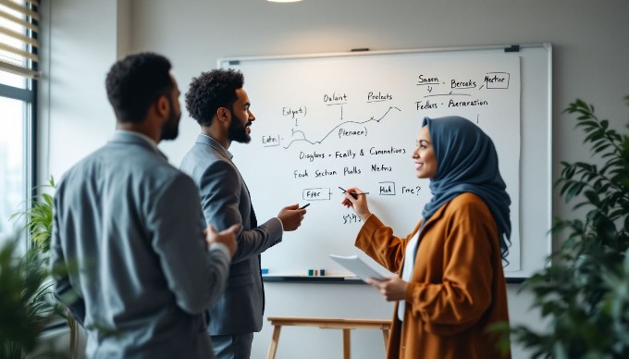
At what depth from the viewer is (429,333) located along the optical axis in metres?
2.04

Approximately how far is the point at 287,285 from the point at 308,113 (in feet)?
3.10

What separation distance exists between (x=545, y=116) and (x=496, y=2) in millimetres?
639

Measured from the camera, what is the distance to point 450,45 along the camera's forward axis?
135 inches

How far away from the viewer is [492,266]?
79.0 inches

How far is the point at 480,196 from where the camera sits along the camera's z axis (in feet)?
6.71

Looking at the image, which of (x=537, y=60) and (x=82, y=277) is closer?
(x=82, y=277)

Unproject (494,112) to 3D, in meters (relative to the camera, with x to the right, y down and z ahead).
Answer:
(0.92, -0.34, 3.36)

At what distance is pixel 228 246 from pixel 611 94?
7.86 feet

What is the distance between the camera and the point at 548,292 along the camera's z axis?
4.82 ft

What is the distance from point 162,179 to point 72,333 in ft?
7.20

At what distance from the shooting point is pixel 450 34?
3.43m

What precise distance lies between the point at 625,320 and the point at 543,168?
212 cm

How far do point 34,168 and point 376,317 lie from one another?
2.09m

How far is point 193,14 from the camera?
3.74 metres

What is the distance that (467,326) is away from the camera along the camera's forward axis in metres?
1.98

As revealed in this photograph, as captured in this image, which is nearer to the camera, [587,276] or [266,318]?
[587,276]

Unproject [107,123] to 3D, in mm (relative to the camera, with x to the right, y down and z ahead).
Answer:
(-1155, -313, 3668)

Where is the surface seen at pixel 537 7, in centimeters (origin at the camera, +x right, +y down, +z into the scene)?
(114, -87, 334)

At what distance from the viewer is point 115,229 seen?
1545 mm

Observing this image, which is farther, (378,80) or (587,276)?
(378,80)
